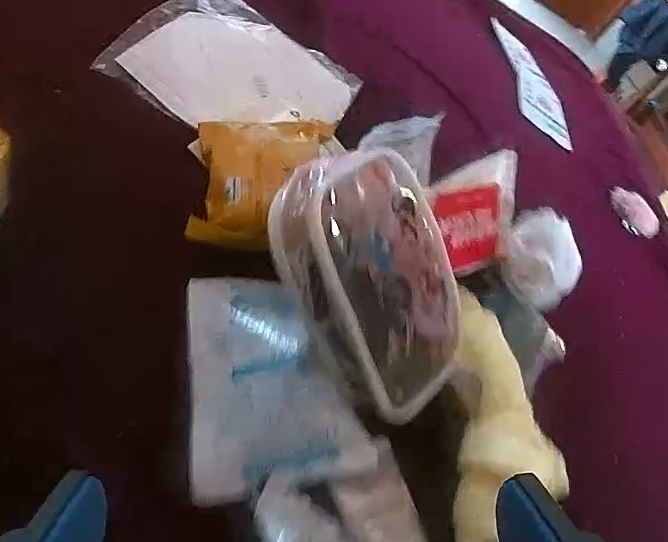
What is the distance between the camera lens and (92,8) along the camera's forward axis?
278 mm

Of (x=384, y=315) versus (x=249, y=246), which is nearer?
(x=384, y=315)

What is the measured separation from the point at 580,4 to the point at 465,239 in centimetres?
485.5

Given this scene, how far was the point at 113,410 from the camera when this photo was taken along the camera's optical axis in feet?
0.55

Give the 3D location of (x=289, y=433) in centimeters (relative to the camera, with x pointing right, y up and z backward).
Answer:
(-1.5, -5.6, -17.6)

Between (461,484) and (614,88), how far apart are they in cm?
344.4

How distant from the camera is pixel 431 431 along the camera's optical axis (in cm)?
22.6

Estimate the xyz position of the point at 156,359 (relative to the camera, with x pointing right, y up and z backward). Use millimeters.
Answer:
(-65, -32, -185)

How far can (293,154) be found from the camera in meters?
0.23

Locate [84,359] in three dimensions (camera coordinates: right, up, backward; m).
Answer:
(-0.088, -0.030, -0.171)

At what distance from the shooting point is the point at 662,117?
282.3cm

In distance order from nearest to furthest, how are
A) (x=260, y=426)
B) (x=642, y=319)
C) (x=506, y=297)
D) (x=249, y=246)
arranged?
1. (x=260, y=426)
2. (x=249, y=246)
3. (x=506, y=297)
4. (x=642, y=319)

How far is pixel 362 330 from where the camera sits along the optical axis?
0.17m

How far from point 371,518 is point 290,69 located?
0.829 feet

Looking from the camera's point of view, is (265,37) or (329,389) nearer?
(329,389)

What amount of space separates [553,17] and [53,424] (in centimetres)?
484.5

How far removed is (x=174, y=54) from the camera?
0.882 ft

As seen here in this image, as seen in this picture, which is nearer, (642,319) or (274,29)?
(274,29)

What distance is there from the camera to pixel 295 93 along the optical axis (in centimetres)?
30.0

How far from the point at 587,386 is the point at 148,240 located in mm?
269

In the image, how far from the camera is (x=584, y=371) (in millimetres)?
311

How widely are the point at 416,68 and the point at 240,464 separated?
36.0 cm

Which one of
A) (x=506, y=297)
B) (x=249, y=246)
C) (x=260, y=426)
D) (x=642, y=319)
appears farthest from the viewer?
(x=642, y=319)
